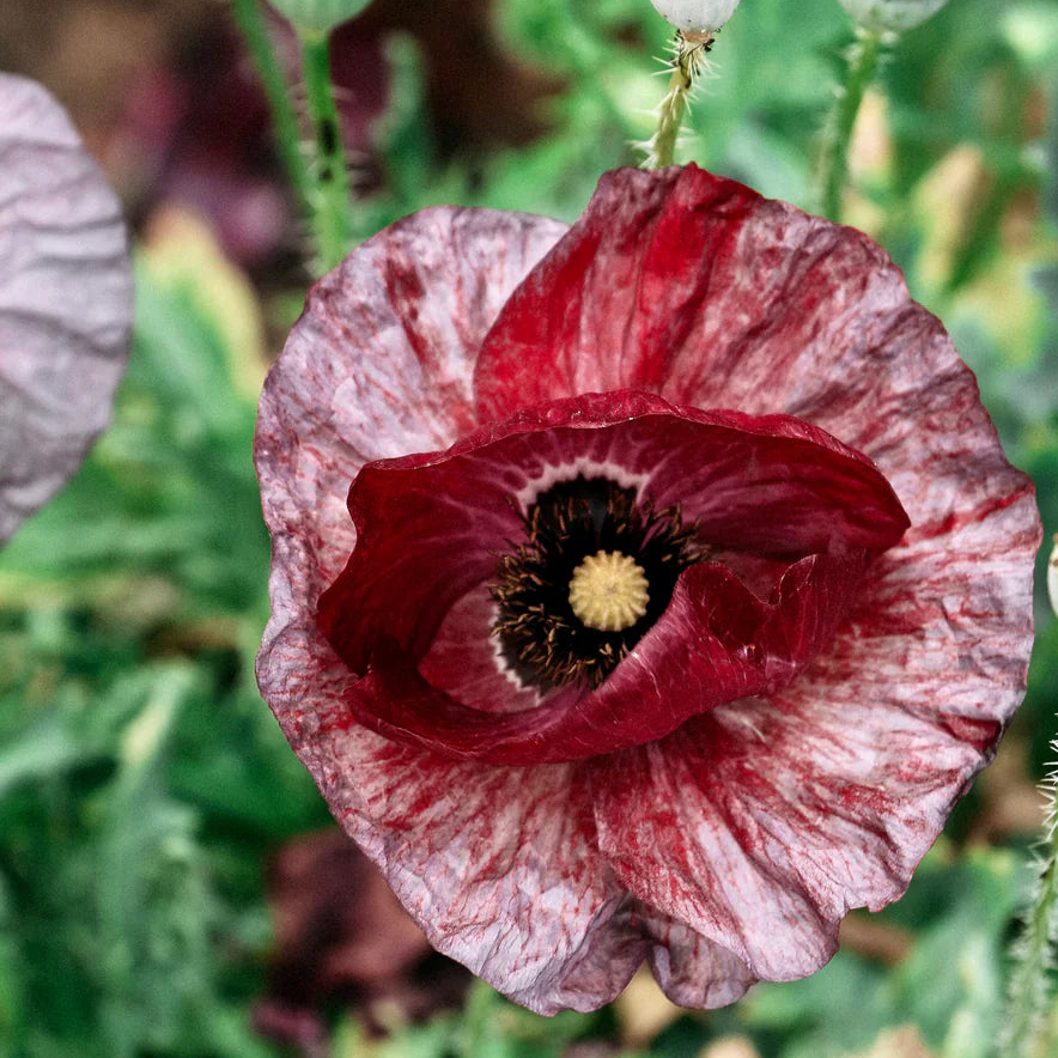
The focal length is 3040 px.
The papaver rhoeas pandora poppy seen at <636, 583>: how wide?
0.070 metres

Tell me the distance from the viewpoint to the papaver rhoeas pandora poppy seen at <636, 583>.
0.283 metres

